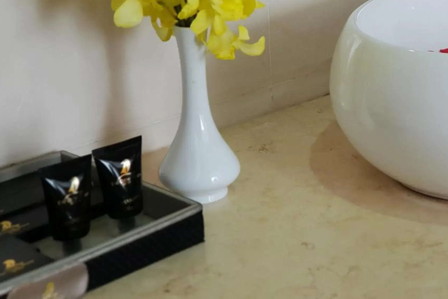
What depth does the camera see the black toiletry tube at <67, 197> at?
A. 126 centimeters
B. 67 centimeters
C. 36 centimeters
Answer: A
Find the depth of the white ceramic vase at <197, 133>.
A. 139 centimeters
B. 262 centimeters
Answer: A
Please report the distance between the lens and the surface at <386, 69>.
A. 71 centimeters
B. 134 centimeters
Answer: B
